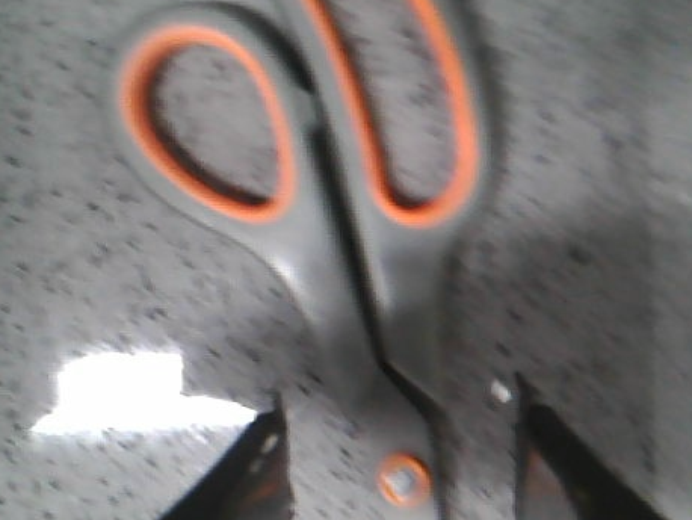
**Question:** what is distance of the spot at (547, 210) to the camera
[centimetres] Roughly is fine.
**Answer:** About 16 cm.

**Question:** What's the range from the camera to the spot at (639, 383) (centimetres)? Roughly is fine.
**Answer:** About 16 cm.

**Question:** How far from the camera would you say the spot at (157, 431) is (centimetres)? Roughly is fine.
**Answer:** About 17 cm.

